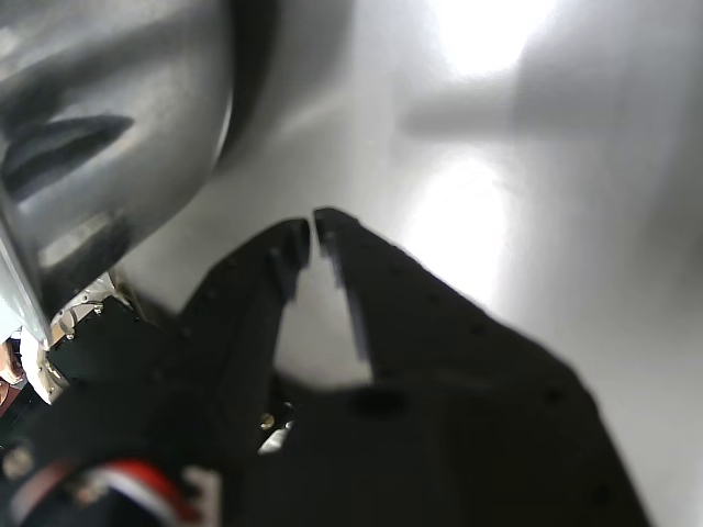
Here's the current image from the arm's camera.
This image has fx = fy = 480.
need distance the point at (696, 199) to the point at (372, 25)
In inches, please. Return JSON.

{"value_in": 3.8}

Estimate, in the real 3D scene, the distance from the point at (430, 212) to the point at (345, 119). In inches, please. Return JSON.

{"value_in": 1.5}

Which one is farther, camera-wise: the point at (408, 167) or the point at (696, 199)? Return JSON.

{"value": "point at (408, 167)"}

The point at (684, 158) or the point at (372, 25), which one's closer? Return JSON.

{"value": "point at (684, 158)"}

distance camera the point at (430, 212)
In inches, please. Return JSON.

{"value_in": 5.5}

